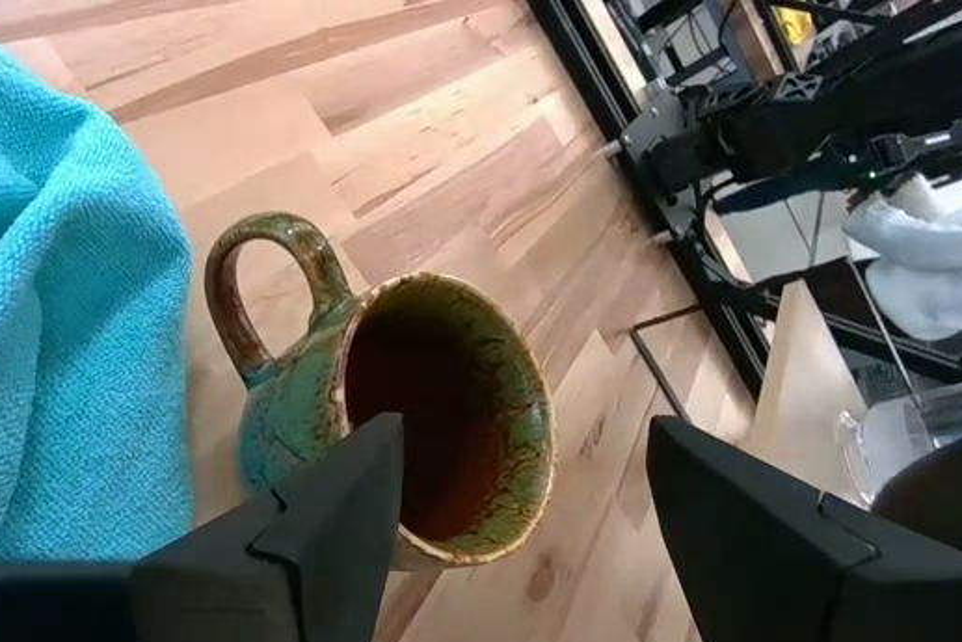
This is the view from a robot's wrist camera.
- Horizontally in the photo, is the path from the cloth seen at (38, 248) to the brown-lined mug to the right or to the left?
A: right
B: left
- A
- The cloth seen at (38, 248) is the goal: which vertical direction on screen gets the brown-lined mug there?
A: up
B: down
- A
